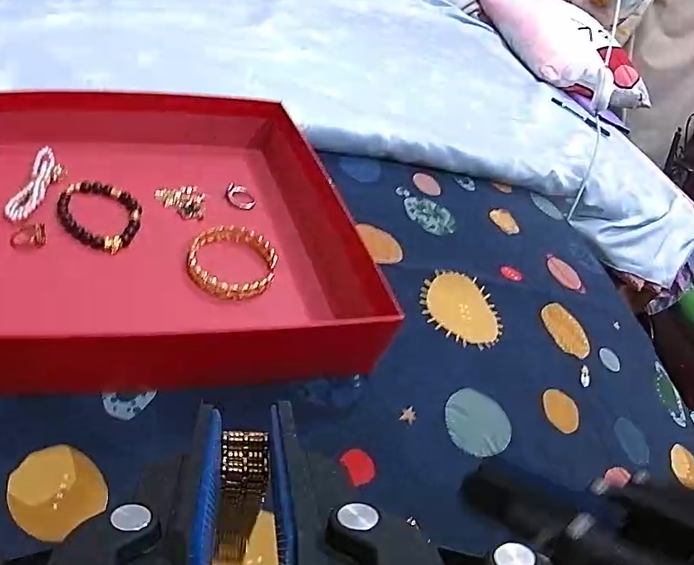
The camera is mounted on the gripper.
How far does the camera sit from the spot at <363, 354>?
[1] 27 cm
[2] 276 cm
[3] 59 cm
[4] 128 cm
[1]
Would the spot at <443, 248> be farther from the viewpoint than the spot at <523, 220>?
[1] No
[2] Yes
[1]
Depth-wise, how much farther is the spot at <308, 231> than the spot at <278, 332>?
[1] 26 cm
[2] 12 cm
[2]
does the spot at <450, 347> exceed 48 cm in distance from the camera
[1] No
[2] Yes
[1]
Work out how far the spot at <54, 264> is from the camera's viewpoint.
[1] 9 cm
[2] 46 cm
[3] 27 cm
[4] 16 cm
[3]
